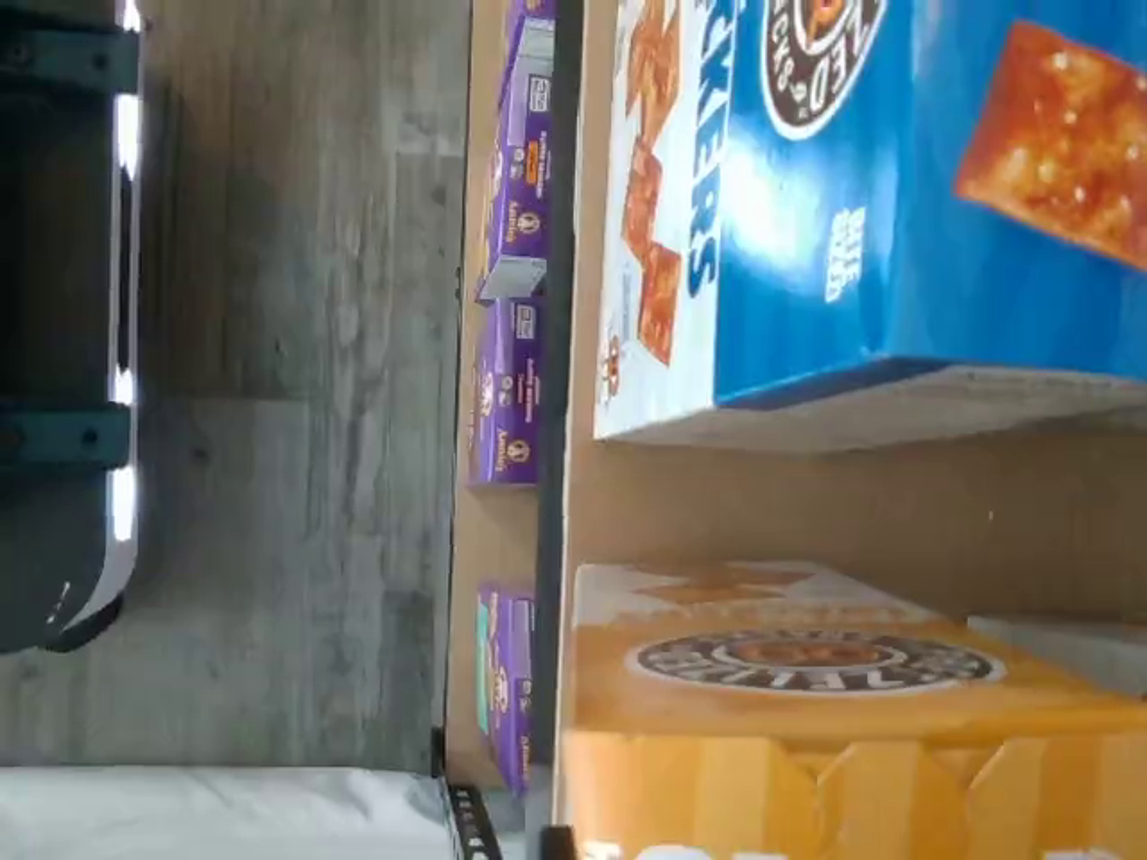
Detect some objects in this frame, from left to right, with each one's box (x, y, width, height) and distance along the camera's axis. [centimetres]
white plastic bag: [0, 767, 452, 93]; 94.6 cm
purple snack box: [470, 299, 73, 187]; 79.8 cm
purple snack box: [477, 59, 75, 244]; 80.7 cm
purple snack box: [479, 586, 55, 211]; 80.7 cm
blue cracker box: [595, 0, 552, 450]; 16.4 cm

